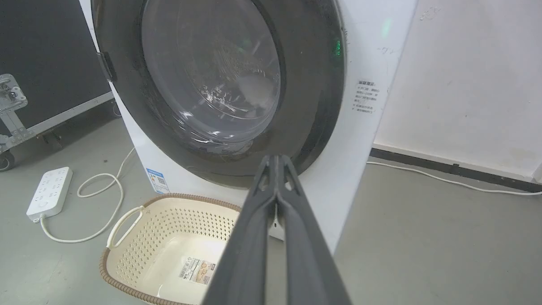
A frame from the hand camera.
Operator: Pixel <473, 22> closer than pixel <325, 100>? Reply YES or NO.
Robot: NO
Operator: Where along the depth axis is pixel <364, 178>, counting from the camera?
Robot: 854 mm
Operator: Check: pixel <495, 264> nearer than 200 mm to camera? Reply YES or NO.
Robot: NO
